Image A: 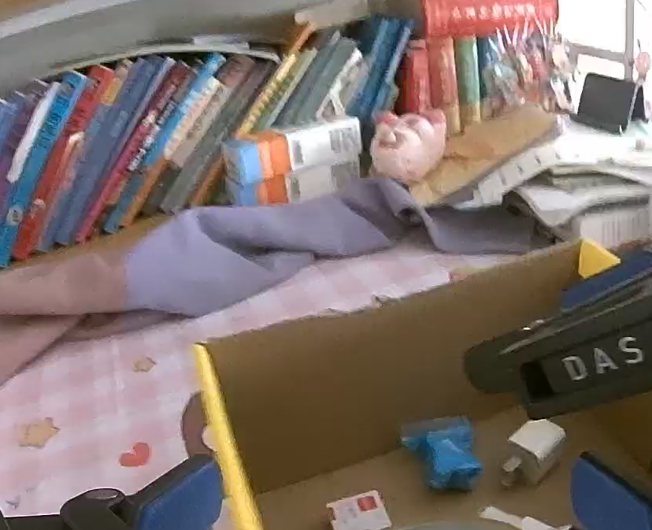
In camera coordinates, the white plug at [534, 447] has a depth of 12.3 in.
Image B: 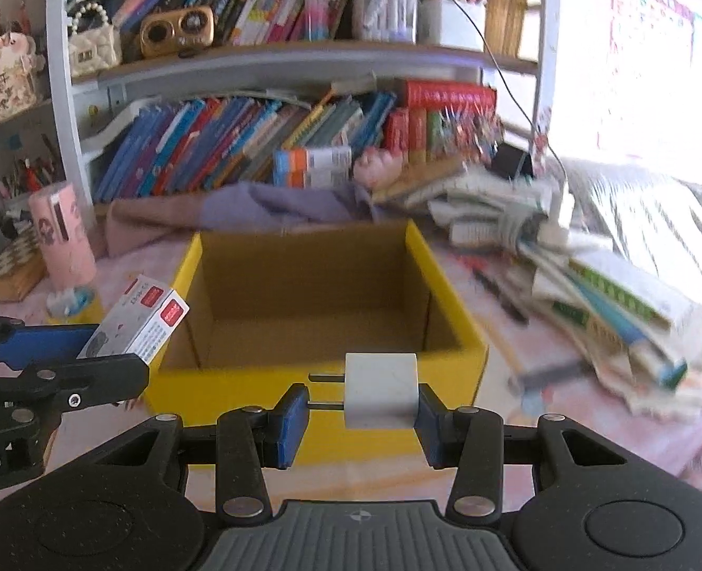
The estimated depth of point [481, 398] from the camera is 14.5 in.
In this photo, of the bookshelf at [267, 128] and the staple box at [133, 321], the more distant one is the bookshelf.
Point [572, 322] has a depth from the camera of 17.8 in.
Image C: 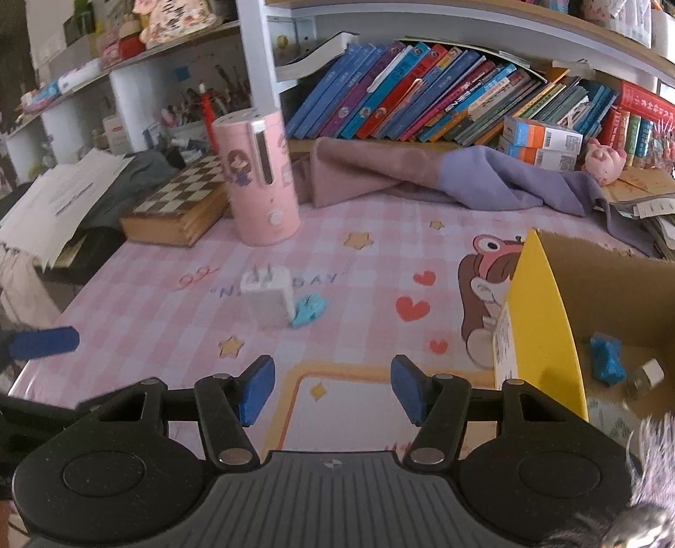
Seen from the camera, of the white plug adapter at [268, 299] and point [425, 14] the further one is point [425, 14].
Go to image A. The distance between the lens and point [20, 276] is 20.9 in.
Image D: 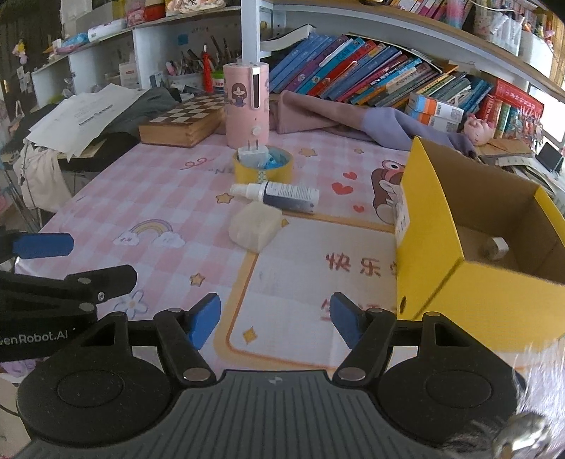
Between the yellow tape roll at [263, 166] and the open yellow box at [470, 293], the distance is 11.9 in.
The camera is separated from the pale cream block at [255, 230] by 11.3 in.
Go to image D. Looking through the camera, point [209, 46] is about 29.5 in away.
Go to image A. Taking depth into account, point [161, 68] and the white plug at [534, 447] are 20.9 in apart.
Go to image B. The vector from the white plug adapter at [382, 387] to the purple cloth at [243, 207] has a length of 23.7 in.
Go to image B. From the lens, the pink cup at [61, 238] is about 18.8 in away.
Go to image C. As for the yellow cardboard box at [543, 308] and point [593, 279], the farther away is point [593, 279].
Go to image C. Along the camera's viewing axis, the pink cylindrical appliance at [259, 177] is 13.8 in out.
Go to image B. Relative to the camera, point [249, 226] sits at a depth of 26.4 in.
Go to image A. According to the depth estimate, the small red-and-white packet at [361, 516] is 12.0 in from the camera.
